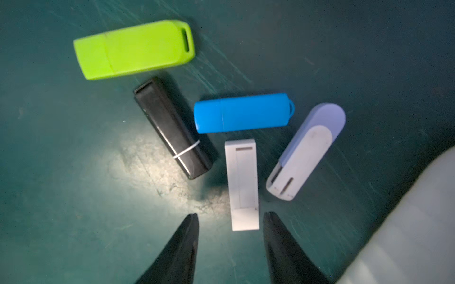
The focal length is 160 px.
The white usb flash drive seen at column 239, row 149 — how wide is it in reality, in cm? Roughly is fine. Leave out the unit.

2

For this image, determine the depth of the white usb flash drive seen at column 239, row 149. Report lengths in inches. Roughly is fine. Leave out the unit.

4

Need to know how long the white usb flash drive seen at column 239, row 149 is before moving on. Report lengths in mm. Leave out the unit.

55

